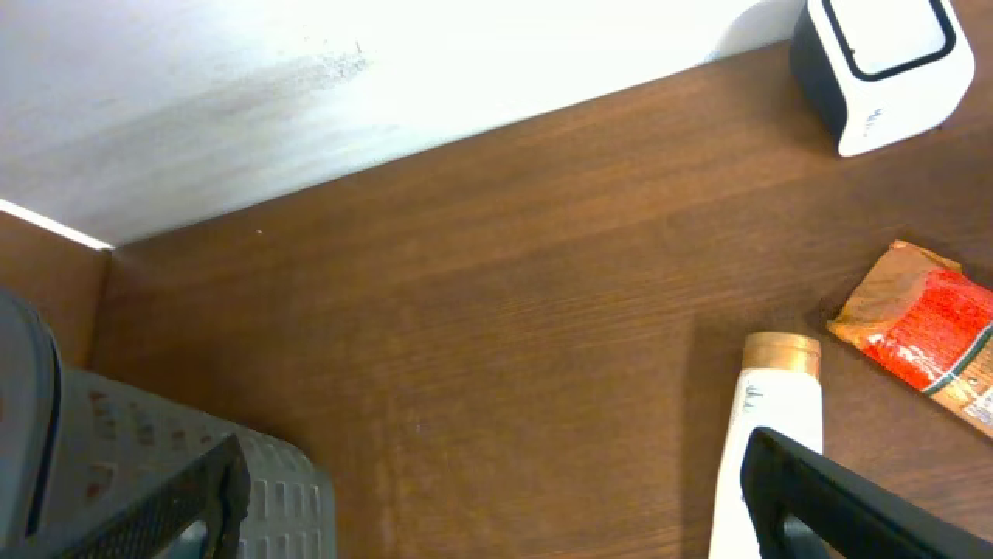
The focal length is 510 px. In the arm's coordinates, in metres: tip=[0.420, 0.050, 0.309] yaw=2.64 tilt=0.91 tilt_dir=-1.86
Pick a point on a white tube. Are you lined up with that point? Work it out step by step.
White tube: pixel (778, 395)
Where the gripper would land, going straight down: (607, 496)
Error right in the image ≈ 0.119 m
Error up in the image ≈ 0.060 m
Image right, in the arm's axes = (cos(yaw), sin(yaw)) = (cos(2.64), sin(2.64)) = (-0.877, 0.481)
Image up, in the arm's axes = (-sin(yaw), cos(yaw)) = (-0.481, -0.877)
Move = error right · image right + error up · image up = 0.119 · (-0.877, 0.481) + 0.060 · (-0.481, -0.877) = (-0.133, 0.005) m
Goal = tip + move = (0.420, 0.050) + (-0.133, 0.005) = (0.287, 0.055) m
Length of the move = √((-0.133)² + 0.005²) = 0.133 m
Lined up (within 0.02 m)? 0.133 ≥ 0.02, so no
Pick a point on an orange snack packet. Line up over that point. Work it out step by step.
Orange snack packet: pixel (916, 319)
Where the gripper would land, going straight down: (607, 496)
Error right in the image ≈ 0.216 m
Error up in the image ≈ 0.108 m
Image right, in the arm's axes = (cos(yaw), sin(yaw)) = (cos(2.64), sin(2.64)) = (-0.877, 0.481)
Image up, in the arm's axes = (-sin(yaw), cos(yaw)) = (-0.481, -0.877)
Move = error right · image right + error up · image up = 0.216 · (-0.877, 0.481) + 0.108 · (-0.481, -0.877) = (-0.241, 0.009) m
Goal = tip + move = (0.420, 0.050) + (-0.241, 0.009) = (0.179, 0.059) m
Length of the move = √((-0.241)² + 0.009²) = 0.241 m
Lined up already (within 0.02 m)? 0.241 ≥ 0.02, so no
